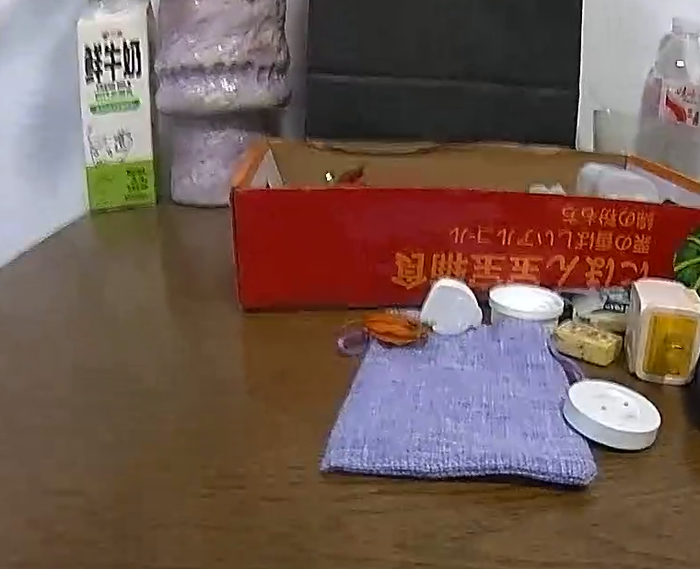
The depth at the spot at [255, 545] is 202 mm.
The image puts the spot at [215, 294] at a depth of 425 mm.
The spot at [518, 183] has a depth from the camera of 594 mm.
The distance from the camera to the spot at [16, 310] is 415 mm.
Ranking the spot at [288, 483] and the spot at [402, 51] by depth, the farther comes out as the spot at [402, 51].
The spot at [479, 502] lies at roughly 222 mm from the camera.
